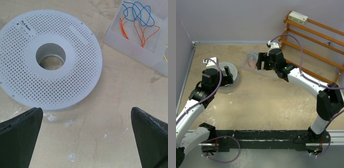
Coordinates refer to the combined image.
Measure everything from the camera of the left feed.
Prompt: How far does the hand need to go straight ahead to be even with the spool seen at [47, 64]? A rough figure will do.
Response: 18 cm.

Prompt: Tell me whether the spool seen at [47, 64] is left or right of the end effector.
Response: Left.

